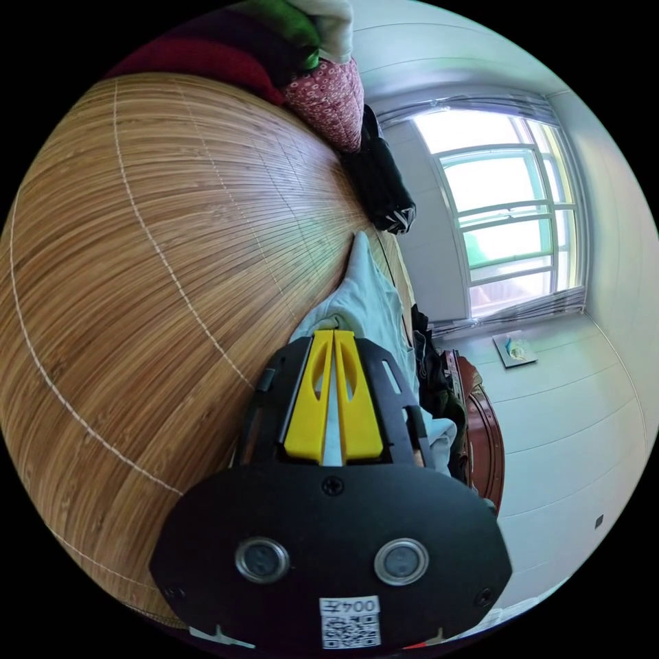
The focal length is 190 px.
Distance from camera to point (417, 255): does it exceed 1 metre?
A) Yes
B) No
A
Point (202, 354) is how far from the camera?
A) 0.16 metres
B) 0.08 metres
C) 0.32 metres
B
Is it point (482, 322) or point (484, 235) that's closer to the camera?
A) point (484, 235)
B) point (482, 322)
A
What distance separates point (266, 288) from the camera?
A) 0.09 metres
B) 0.13 metres
B
Does the gap between the lens and point (479, 270) exceed 1 metre?
A) No
B) Yes
B
